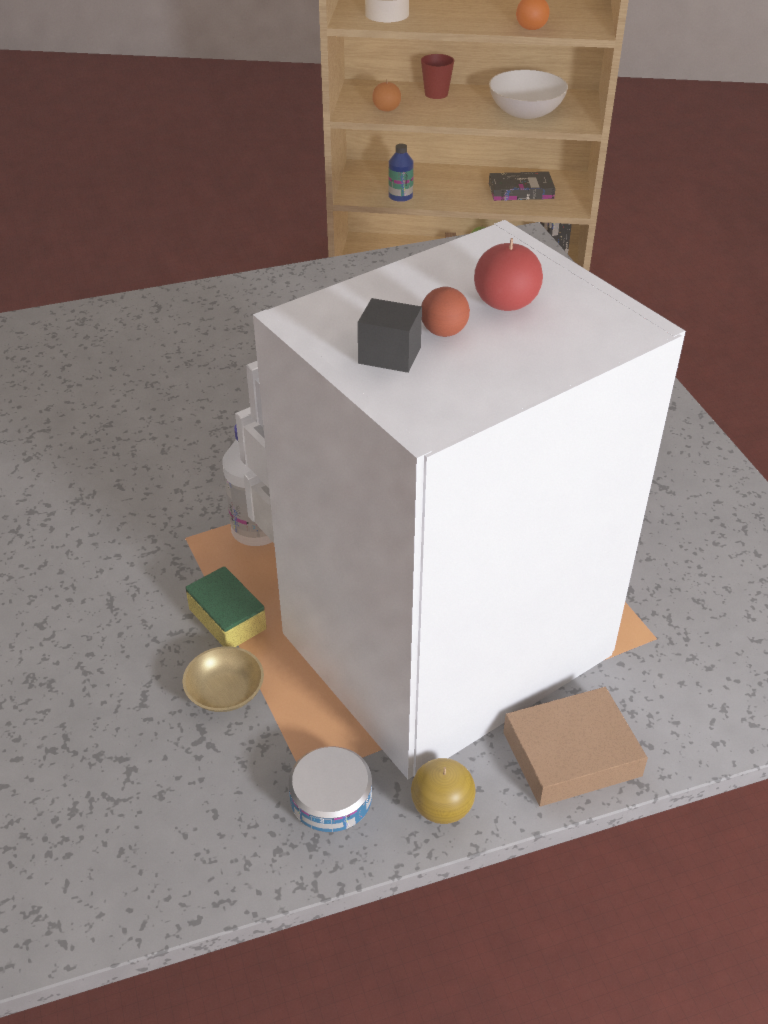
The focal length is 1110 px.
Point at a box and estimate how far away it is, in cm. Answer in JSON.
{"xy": [574, 746], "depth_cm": 115.1}
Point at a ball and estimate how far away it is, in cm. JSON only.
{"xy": [445, 311], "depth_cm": 94.9}
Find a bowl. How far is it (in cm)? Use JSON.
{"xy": [223, 678], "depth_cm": 125.5}
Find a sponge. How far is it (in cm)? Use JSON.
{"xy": [226, 607], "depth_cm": 128.5}
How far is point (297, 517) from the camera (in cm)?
111.9
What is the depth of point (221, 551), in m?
1.409
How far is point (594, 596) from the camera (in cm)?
117.2
